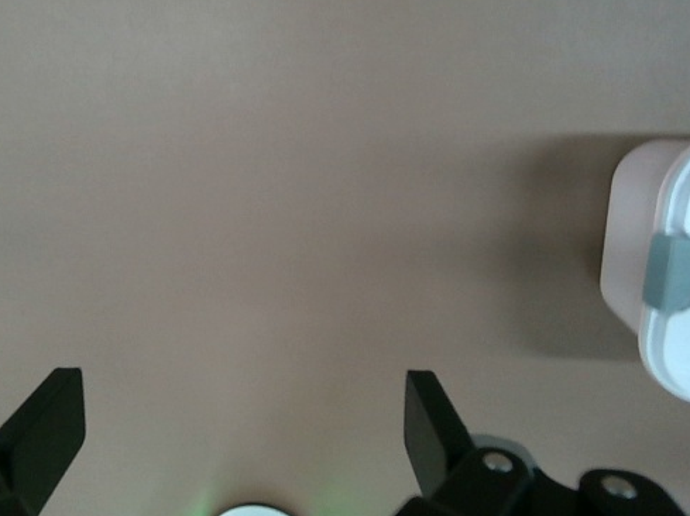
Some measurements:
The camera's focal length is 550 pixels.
The forward distance from the fingertips along the approach axis to the lid @ x=683, y=327 is 0.28 meters.
The side of the gripper that the lid @ x=683, y=327 is on is the right.
